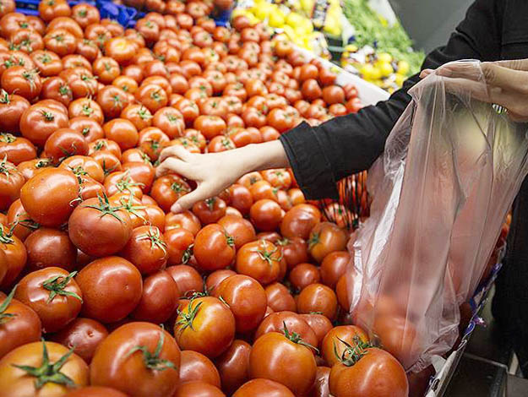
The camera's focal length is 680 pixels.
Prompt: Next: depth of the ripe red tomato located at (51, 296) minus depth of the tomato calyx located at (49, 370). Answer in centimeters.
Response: It's 9.7cm deeper.

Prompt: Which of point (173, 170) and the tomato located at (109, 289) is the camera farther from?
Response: Point (173, 170).

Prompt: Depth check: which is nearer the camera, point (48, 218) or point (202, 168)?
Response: Point (48, 218), it seems.

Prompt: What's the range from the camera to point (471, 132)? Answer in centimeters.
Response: Close to 78.9cm.

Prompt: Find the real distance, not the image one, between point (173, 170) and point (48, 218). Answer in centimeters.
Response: It's about 30.9cm.

